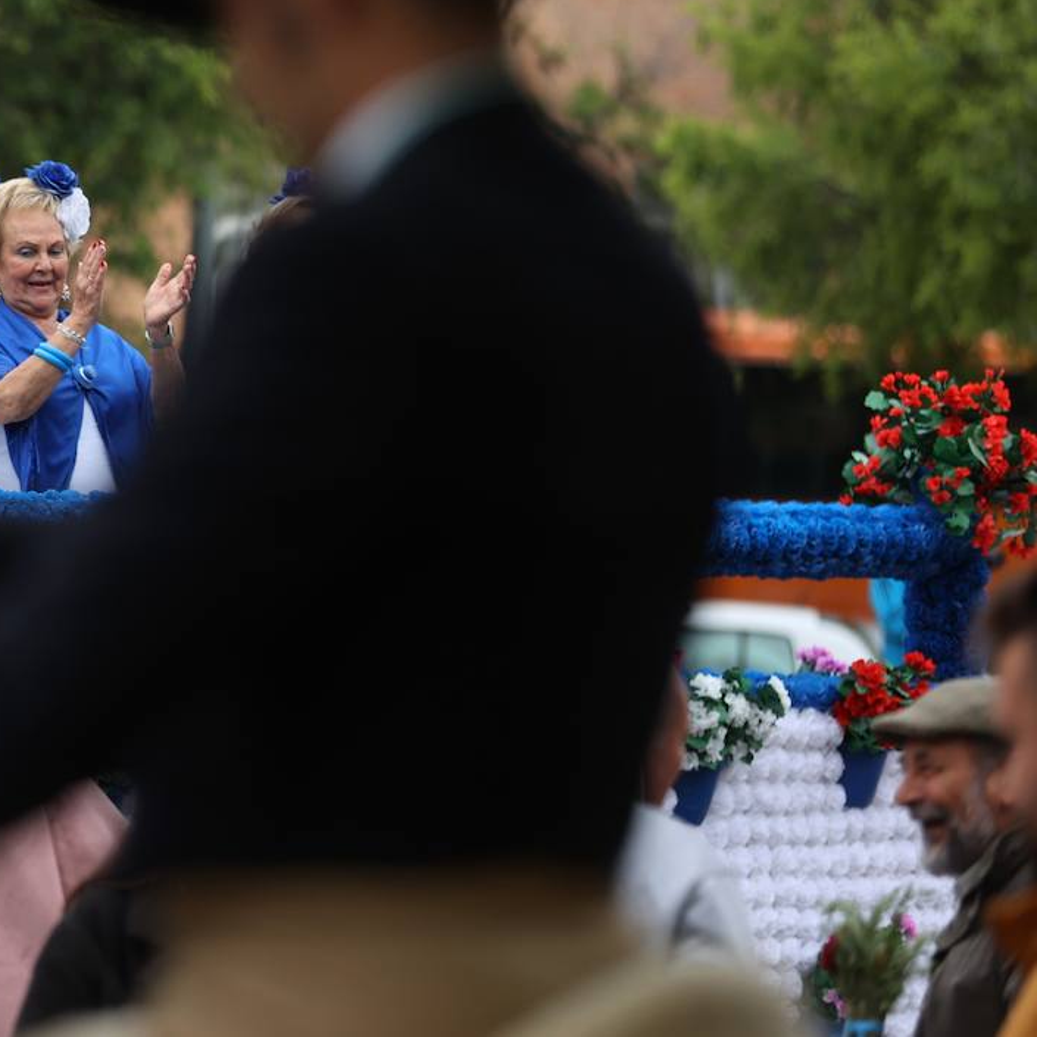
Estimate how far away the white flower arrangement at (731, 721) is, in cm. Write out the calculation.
Endpoints: (688, 708), (791, 708)
True span ≈ 27.9 cm
Span in the image = 791 − 688 = 103 px
Focal length ≈ 5970 px
Depth = focal length × true span ÷ span in the image = 5970 × 27.9 ÷ 103 = 1617.1 cm
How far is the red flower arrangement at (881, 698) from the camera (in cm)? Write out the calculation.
Endpoints: (919, 652), (843, 750)
True span ≈ 35.0 cm
Span in the image = √((919 − 843)² + (750 − 652)²) = 124 px
Depth = focal length × true span ÷ span in the image = 5970 × 35.0 ÷ 124 = 1685.1 cm
